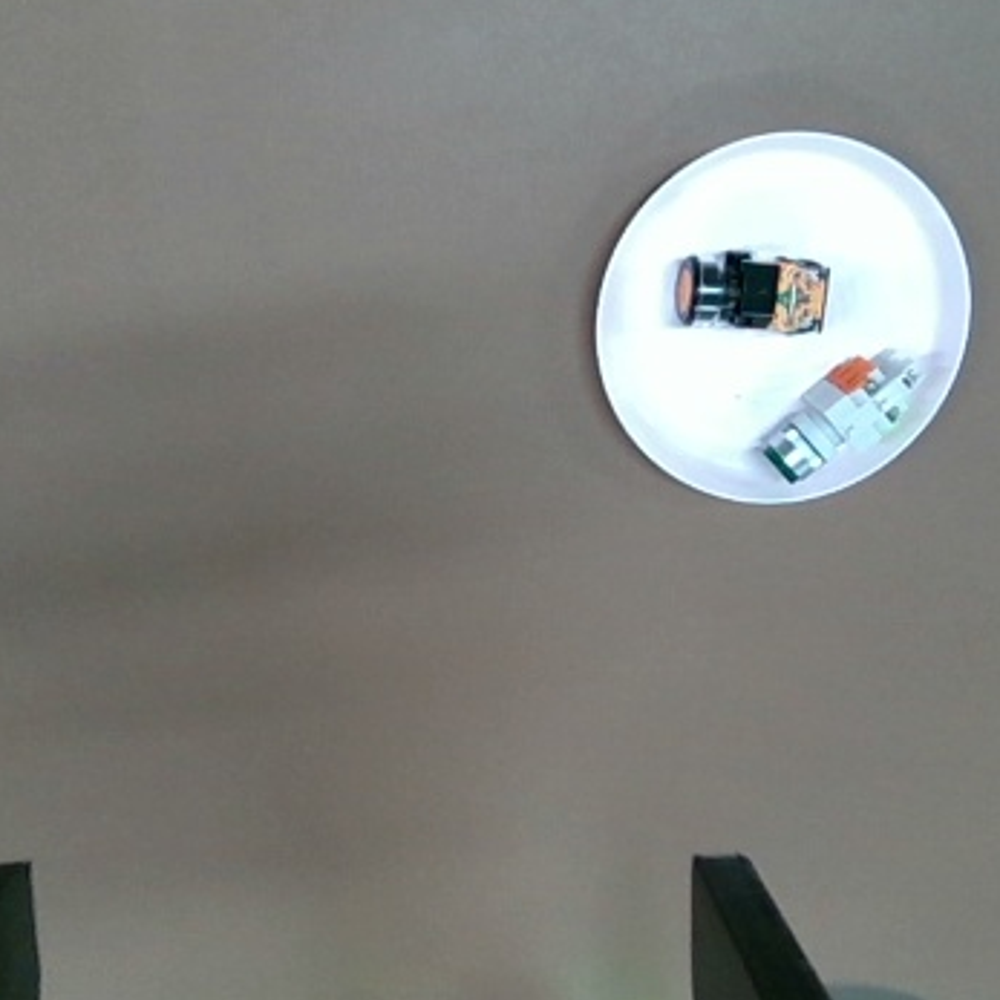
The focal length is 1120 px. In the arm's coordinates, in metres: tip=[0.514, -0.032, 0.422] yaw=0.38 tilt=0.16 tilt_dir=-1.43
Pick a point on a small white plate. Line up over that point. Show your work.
Small white plate: pixel (695, 396)
Going straight down, the gripper lands at: (436, 364)
Error right in the image ≈ 0.133 m
Error up in the image ≈ -0.017 m
Image right, in the arm's axes = (cos(yaw), sin(yaw)) = (cos(0.38), sin(0.38)) = (0.929, 0.371)
Image up, in the arm's axes = (-sin(yaw), cos(yaw)) = (-0.371, 0.929)
Move = error right × image right + error up × image up = 0.133 × (0.929, 0.371) + (-0.017) × (-0.371, 0.929) = (0.130, 0.034) m
New position = tip + move = (0.514, -0.032) + (0.130, 0.034) = (0.644, 0.002) m
Distance to move = √(0.130² + 0.034²) = 0.134 m
Lined up before the move (within 0.02 m)? 0.134 ≥ 0.02, so no
